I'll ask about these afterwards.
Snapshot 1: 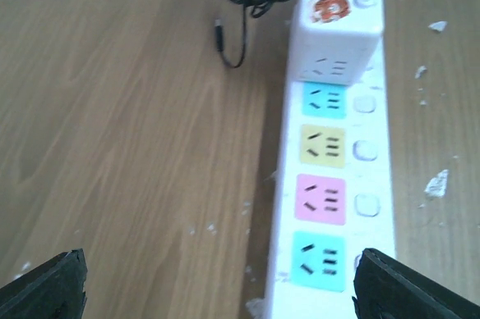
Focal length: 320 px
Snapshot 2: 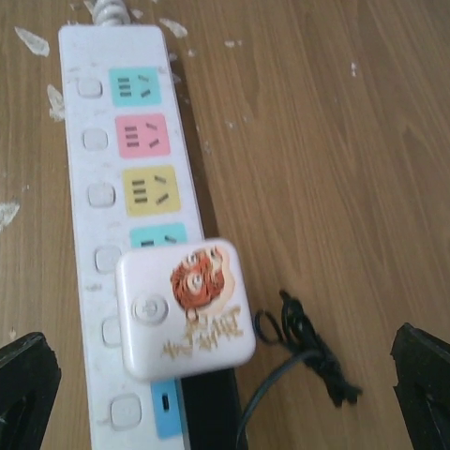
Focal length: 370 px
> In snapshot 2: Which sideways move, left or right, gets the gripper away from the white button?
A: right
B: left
A: right
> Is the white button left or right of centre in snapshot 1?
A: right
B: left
A: right
